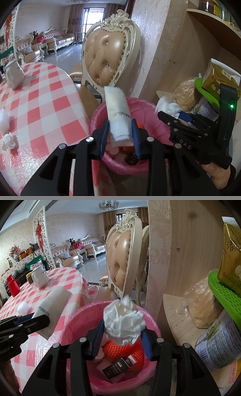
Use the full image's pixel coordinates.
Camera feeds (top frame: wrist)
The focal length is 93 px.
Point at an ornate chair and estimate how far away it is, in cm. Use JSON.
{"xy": [108, 55], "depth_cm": 44.2}
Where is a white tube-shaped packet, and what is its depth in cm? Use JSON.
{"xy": [119, 114], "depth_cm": 11.8}
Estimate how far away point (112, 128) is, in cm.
11.1
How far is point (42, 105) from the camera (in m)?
0.230
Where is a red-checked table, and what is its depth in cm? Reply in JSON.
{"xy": [44, 105], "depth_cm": 23.3}
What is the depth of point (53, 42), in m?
2.359
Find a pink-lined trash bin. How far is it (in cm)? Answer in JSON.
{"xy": [148, 108], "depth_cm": 32.0}
